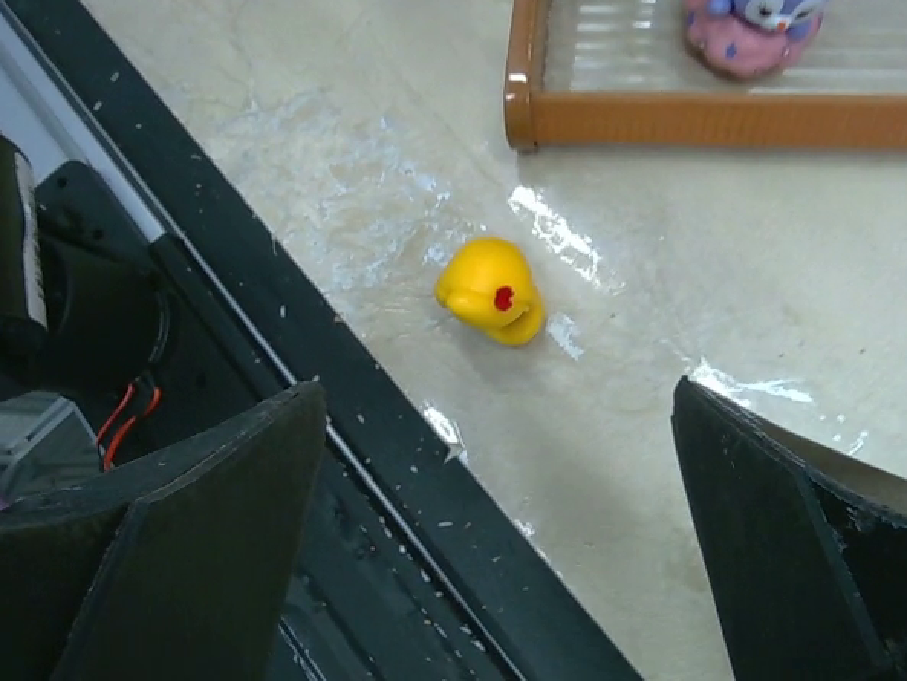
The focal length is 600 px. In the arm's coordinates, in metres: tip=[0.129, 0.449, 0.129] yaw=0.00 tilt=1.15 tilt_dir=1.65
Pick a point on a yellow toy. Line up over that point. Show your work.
Yellow toy: at (487, 286)
Going straight down, the gripper lands at: (546, 435)
Gap right in the image ≈ -0.014 m
Gap up in the image ≈ 0.048 m
Image right, in the arm's axes = (cos(yaw), sin(yaw)) = (cos(0.00), sin(0.00)) = (1.000, 0.000)
Image up, in the arm's axes = (-sin(yaw), cos(yaw)) = (0.000, 1.000)
Move = gap right × image right + gap up × image up = -0.014 × (1.000, 0.000) + 0.048 × (0.000, 1.000) = (-0.014, 0.048) m
Goal = tip + move = (0.129, 0.449) + (-0.014, 0.048) = (0.115, 0.497) m
Length of the move = √((-0.014)² + 0.048²) = 0.050 m
Already lined up (within 0.02 m)? 0.050 ≥ 0.02, so no
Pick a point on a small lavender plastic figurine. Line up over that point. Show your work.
Small lavender plastic figurine: at (756, 0)
Going straight down, the gripper lands at: (546, 435)
Gap right in the image ≈ 0.089 m
Gap up in the image ≈ 0.156 m
Image right, in the arm's axes = (cos(yaw), sin(yaw)) = (cos(0.00), sin(0.00)) = (1.000, 0.000)
Image up, in the arm's axes = (-sin(yaw), cos(yaw)) = (0.000, 1.000)
Move = gap right × image right + gap up × image up = 0.089 × (1.000, 0.000) + 0.156 × (0.000, 1.000) = (0.089, 0.156) m
Goal = tip + move = (0.129, 0.449) + (0.089, 0.156) = (0.218, 0.605) m
Length of the move = √(0.089² + 0.156²) = 0.180 m
Already lined up (within 0.02 m)? 0.180 ≥ 0.02, so no
